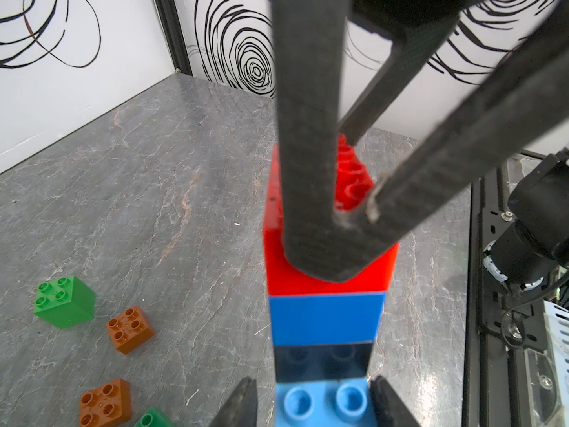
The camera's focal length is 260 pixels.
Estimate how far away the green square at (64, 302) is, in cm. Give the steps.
Real span ≈ 5.0 cm
Endpoints: (58, 279), (70, 325)
Span in the image = √((70 - 58)² + (325 - 279)²) = 48 px
Depth = focal length × real span / span in the image = 260 × 5.0 / 48 = 27.1 cm
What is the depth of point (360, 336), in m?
0.077
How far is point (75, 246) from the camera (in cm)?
34.6
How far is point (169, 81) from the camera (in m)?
0.630
